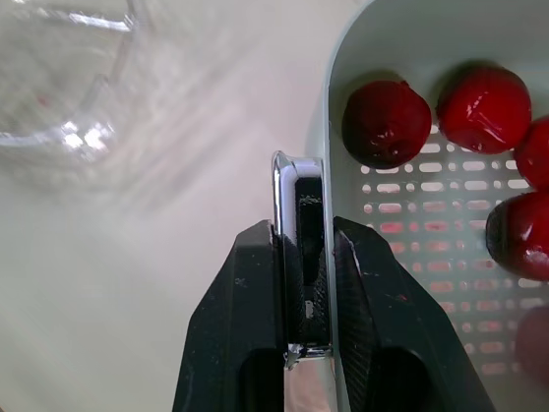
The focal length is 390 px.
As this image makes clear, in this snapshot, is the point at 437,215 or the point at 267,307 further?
the point at 437,215

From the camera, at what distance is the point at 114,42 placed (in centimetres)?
29.8

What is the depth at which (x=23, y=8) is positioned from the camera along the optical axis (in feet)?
0.996

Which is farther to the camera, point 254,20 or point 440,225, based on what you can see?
point 254,20

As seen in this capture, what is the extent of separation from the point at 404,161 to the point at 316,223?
0.196 feet

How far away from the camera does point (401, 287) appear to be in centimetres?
6.6

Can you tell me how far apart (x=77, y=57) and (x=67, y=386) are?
239mm

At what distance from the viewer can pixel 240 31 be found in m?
0.305

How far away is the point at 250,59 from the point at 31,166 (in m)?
0.182

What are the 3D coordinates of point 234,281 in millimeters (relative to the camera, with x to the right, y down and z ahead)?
(-7, 13, 68)

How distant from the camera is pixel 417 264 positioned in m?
0.133

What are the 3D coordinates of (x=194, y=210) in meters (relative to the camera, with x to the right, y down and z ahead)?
(-0.057, 0.003, 0.276)

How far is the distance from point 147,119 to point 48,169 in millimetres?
80

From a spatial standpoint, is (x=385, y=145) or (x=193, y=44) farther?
(x=193, y=44)

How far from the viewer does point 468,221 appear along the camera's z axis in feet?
0.442

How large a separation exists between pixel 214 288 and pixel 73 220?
242 mm

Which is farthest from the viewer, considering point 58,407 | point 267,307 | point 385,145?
point 58,407

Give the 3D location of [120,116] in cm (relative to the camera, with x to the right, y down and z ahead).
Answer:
(-11.6, -6.7, 28.8)

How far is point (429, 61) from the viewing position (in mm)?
122

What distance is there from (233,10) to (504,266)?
275 mm

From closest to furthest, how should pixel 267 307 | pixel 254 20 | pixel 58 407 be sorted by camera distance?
pixel 267 307
pixel 58 407
pixel 254 20

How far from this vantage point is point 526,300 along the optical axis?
134 millimetres

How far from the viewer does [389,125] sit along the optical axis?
4.60 inches
